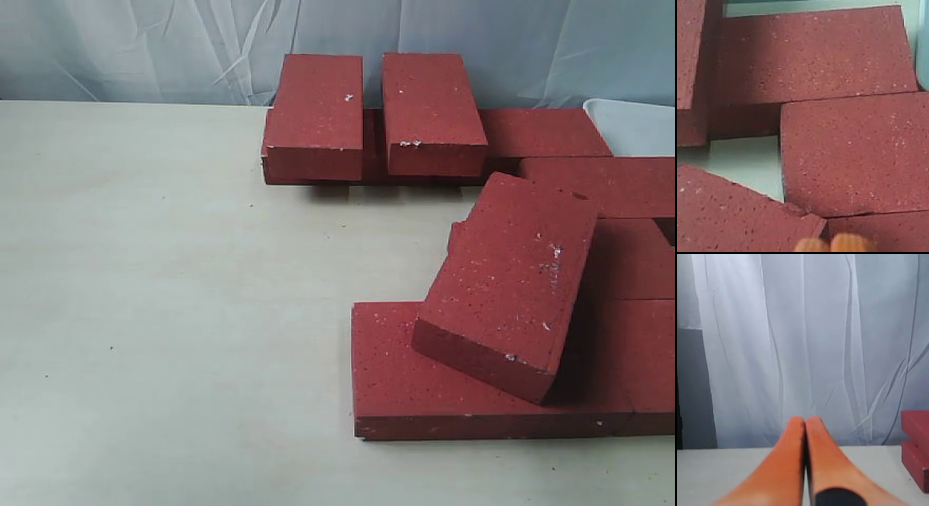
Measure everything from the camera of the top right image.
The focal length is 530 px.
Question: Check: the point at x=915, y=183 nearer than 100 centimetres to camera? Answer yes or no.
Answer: Yes

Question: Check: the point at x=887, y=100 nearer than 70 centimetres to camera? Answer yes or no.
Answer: Yes

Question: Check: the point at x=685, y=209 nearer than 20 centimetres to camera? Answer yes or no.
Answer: No

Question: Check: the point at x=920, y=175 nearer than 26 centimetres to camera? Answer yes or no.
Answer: No

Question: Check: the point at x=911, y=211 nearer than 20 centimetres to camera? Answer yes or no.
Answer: No

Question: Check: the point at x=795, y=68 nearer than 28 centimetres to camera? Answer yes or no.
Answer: No

